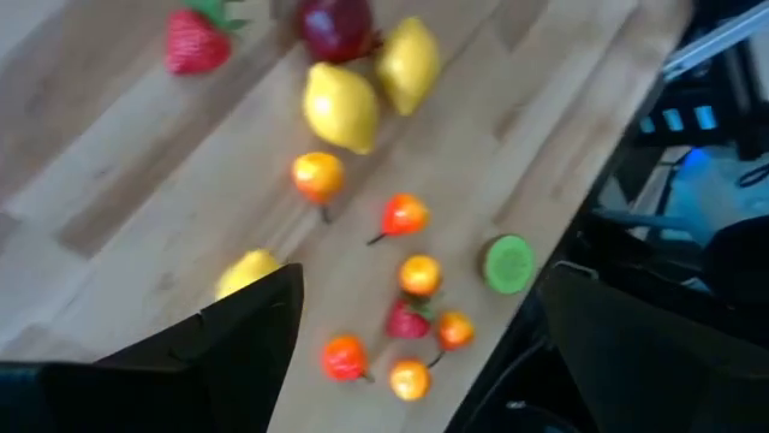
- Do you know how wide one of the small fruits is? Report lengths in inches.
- ~1.2 in.
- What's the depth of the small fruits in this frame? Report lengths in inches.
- ~11.6 in.
